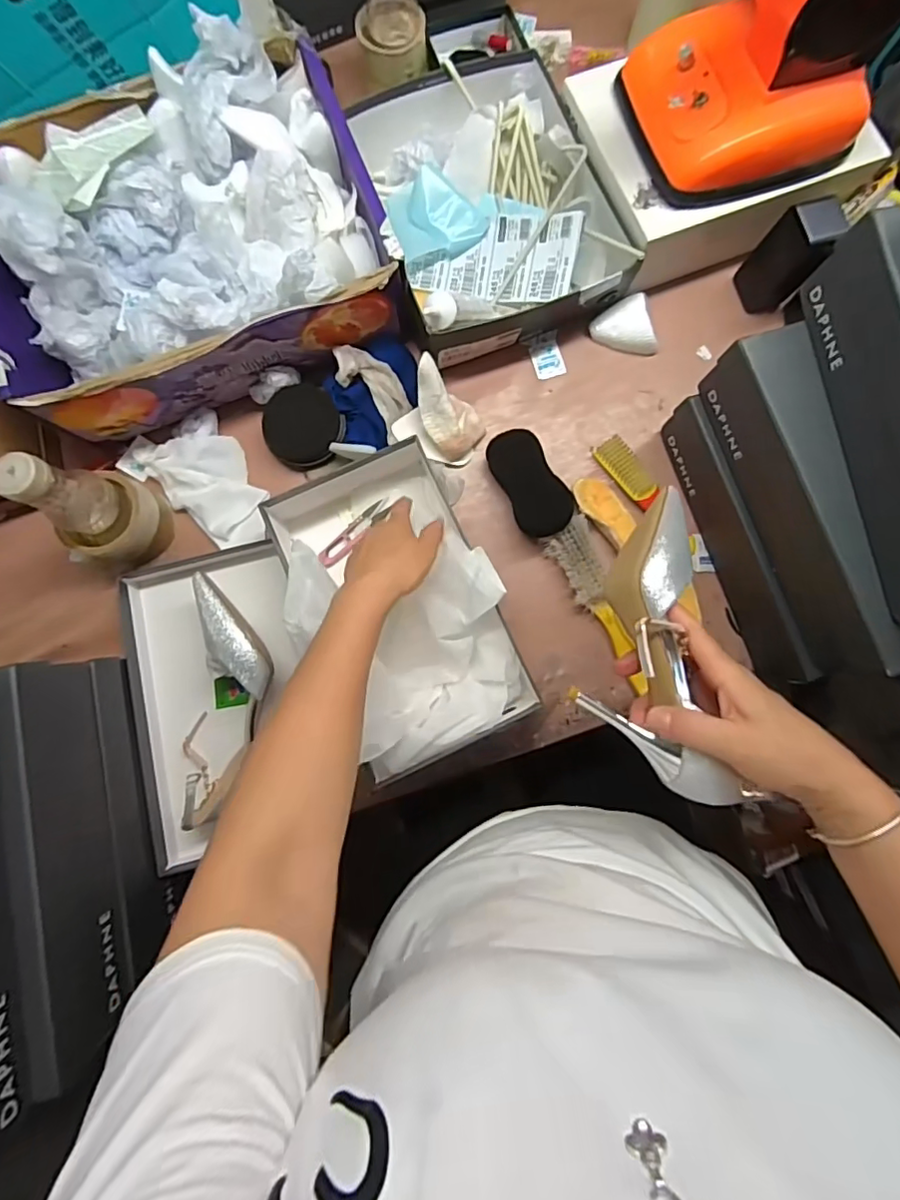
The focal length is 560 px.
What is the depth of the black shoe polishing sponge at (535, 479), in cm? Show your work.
Edge pixels: (500, 433), (558, 535)
Actual span: about 13.1 cm
Span in the image = sqrt((558 - 500)^2 + (535 - 433)^2) = 117 px
Depth = focal length * actual span / span in the image = 560 * 13.1 / 117 = 62.7 cm
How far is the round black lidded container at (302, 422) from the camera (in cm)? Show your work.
Edge pixels: (303, 381), (303, 473)
Actual span: about 10.4 cm
Span in the image = 473 - 381 = 92 px
Depth = focal length * actual span / span in the image = 560 * 10.4 / 92 = 63.3 cm
